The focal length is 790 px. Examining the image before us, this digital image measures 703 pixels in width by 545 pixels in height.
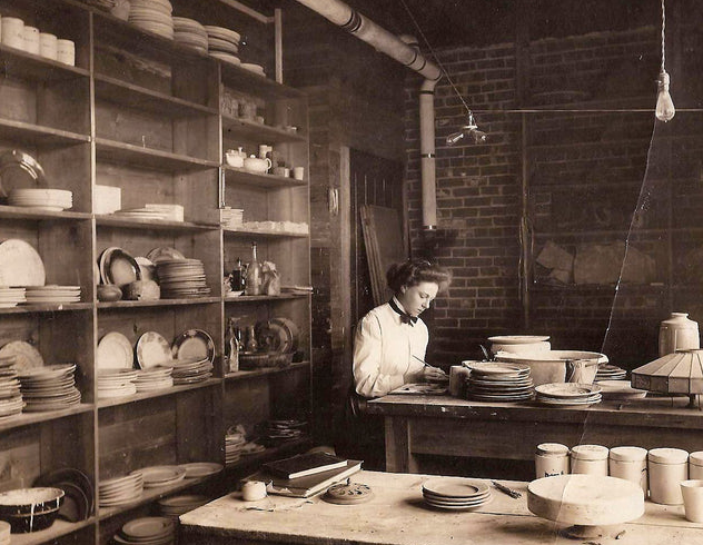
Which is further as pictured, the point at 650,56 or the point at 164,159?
the point at 650,56

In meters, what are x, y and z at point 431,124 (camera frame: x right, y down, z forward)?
(0.68, -1.27, 6.71)

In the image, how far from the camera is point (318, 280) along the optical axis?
5869mm

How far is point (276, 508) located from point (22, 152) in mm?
2317

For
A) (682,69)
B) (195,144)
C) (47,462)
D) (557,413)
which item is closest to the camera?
(557,413)

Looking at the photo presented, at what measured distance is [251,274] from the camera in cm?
522

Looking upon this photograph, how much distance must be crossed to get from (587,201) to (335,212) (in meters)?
2.00

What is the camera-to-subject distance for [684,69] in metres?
5.70

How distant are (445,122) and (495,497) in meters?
4.67

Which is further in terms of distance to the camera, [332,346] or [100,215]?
[332,346]

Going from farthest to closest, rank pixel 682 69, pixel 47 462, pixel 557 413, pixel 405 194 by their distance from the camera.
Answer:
pixel 405 194 > pixel 682 69 > pixel 47 462 > pixel 557 413

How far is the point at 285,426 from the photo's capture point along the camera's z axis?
17.8 feet

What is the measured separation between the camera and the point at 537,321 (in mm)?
6318

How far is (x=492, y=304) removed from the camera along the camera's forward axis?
6.52m

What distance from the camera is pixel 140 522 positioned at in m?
4.28

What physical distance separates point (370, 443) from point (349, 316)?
0.94m

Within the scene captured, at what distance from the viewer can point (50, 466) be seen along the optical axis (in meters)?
4.07

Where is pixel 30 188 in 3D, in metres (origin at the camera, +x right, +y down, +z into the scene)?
(-1.50, -0.40, 3.81)

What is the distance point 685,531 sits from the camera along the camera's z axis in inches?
85.4

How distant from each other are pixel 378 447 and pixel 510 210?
218 centimetres

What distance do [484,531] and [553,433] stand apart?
1.35 meters

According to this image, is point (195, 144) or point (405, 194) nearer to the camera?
point (195, 144)

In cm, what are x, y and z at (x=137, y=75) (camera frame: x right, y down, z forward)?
(-123, -114, 463)
